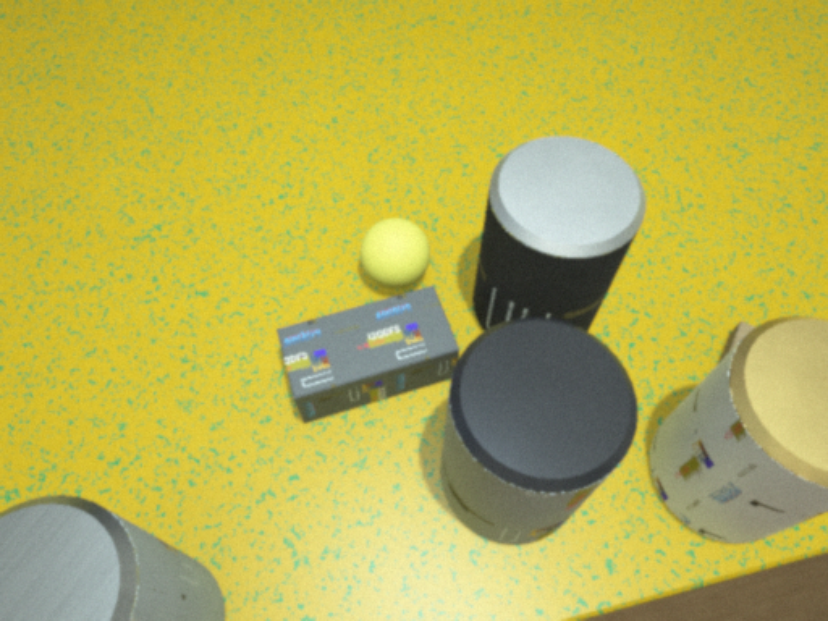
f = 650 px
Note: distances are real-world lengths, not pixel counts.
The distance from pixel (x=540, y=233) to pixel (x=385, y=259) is 0.110 m.
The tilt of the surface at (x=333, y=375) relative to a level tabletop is 2 deg.
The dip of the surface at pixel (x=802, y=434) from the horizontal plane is 0 deg.
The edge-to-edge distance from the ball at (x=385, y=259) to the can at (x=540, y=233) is 0.029 m.
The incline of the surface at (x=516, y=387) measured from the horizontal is 0 deg.
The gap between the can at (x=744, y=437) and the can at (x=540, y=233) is 0.063 m.
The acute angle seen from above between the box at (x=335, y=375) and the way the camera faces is 72 deg.
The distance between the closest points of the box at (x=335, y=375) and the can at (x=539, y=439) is 0.025 m.
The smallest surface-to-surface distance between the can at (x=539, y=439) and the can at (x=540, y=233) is 0.033 m.
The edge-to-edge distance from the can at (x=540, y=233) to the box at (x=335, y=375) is 0.024 m.
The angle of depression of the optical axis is 60 deg.
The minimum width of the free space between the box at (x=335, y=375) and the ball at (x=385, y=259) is 0.016 m.
